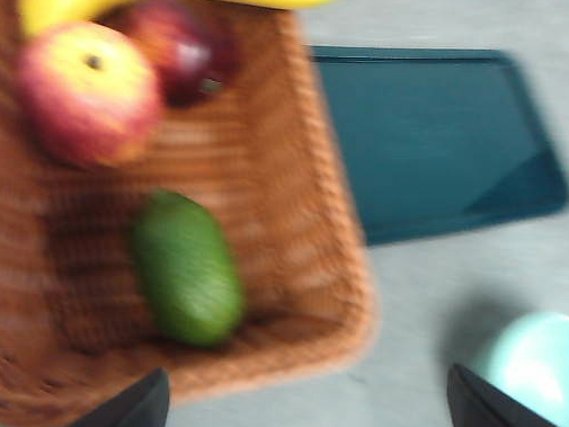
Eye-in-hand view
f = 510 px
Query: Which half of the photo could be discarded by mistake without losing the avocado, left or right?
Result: Right
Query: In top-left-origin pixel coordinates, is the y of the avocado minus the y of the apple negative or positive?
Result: Positive
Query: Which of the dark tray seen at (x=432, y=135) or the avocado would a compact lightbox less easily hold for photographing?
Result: The dark tray
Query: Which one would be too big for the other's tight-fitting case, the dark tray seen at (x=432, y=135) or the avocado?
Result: The dark tray
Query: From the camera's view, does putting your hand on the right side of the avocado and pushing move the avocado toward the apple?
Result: Yes
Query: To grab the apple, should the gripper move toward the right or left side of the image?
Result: Left
